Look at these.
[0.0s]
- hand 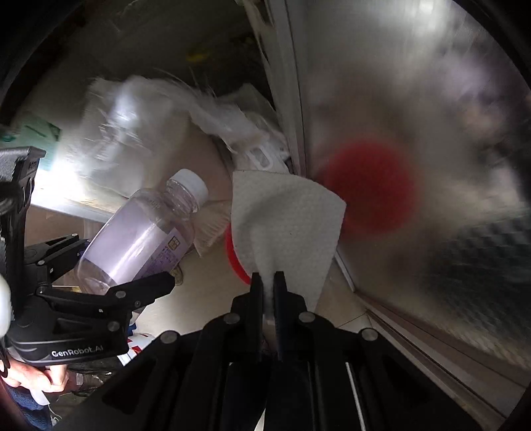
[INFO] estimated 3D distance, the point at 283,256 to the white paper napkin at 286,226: 17 millimeters
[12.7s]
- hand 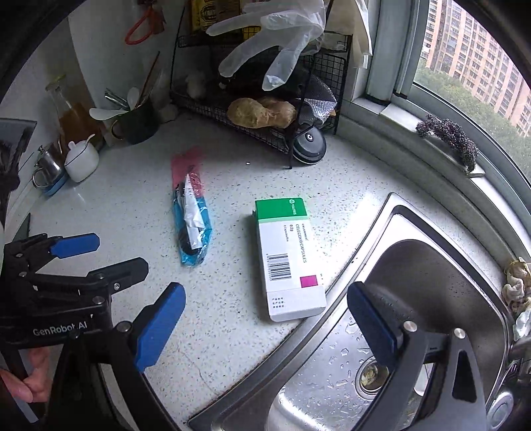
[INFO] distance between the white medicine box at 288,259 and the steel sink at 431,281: 270 millimeters
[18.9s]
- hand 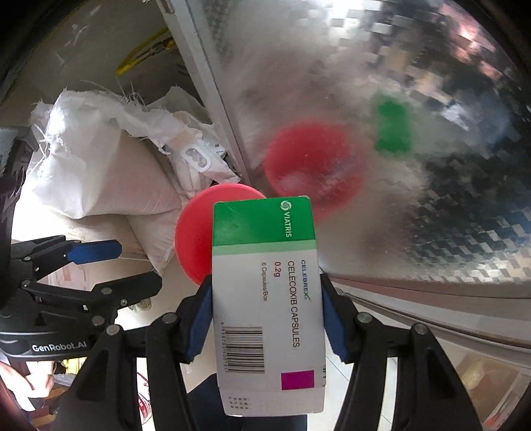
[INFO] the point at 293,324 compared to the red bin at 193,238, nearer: The point at 293,324
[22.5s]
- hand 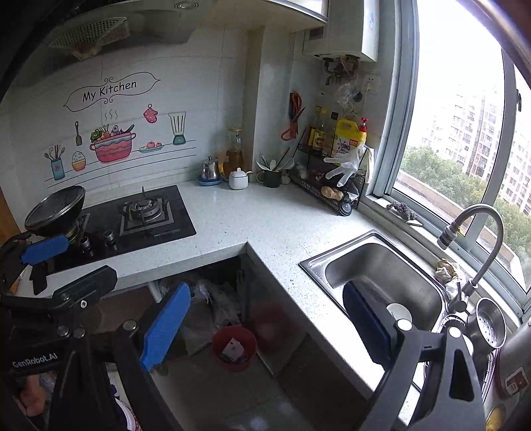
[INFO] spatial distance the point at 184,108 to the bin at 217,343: 1124 millimeters
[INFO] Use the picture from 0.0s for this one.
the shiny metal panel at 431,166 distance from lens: 86 millimeters
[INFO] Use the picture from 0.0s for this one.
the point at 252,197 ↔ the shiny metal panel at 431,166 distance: 111 millimeters
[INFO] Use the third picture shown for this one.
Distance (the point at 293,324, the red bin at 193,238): 381 millimeters
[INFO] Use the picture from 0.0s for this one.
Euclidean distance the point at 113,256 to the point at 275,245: 110 millimeters
